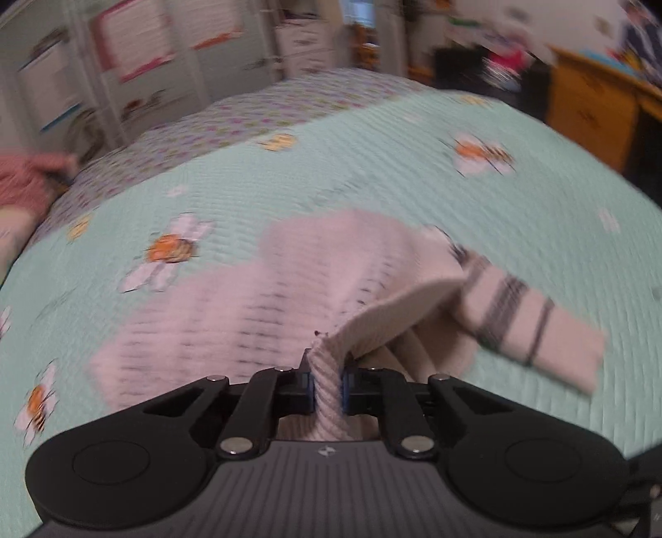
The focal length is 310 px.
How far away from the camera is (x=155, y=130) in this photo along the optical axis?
1.14m

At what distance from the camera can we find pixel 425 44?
1.96 metres

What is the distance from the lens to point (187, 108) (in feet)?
5.93

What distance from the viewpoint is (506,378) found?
225mm

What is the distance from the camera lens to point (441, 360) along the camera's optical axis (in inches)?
9.61

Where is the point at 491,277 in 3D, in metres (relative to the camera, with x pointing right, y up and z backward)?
(0.167, 0.003, -0.282)

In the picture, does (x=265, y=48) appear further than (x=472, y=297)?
Yes

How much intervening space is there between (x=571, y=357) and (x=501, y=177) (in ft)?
1.08

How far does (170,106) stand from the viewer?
1.74 meters

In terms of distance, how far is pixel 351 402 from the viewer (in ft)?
0.29

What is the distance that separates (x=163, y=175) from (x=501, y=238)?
76.6cm

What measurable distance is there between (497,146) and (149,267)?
0.67 metres

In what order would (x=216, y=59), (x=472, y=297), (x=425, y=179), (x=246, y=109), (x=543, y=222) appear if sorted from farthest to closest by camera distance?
(x=216, y=59), (x=246, y=109), (x=425, y=179), (x=543, y=222), (x=472, y=297)

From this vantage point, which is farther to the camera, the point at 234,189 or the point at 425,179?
the point at 234,189

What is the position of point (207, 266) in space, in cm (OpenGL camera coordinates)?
(-16.1, 1.9, -39.2)

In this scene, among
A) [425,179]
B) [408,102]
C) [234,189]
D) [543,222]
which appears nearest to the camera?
[543,222]

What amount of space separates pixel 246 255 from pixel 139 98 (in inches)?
83.91

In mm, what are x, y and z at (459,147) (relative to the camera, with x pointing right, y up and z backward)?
(256, 259, -520)

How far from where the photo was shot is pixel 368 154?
21.41 inches

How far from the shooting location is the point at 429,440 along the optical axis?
5.9cm

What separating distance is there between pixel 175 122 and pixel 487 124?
1265mm

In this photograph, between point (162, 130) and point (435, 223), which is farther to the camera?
point (162, 130)

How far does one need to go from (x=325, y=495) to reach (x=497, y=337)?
0.796 feet
